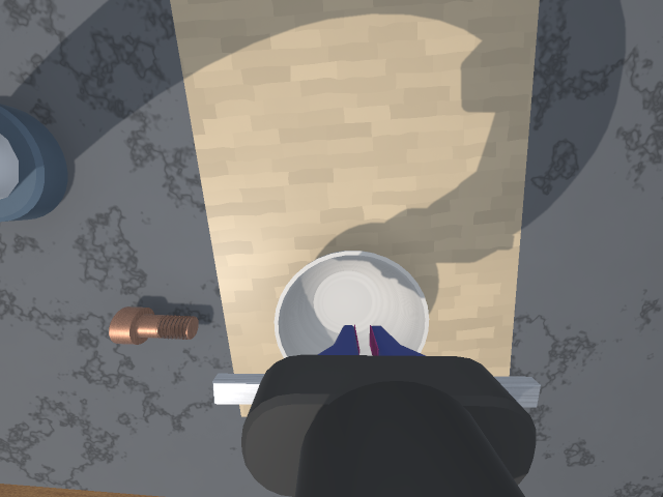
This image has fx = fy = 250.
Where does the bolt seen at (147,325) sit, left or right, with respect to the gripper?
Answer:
left
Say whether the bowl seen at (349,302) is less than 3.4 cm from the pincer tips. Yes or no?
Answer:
No
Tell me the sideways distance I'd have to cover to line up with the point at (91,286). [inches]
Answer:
left by 9.3
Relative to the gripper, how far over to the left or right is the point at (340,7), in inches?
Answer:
left by 0.5
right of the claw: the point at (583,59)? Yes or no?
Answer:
Yes
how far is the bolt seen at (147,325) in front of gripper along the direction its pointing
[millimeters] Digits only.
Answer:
55
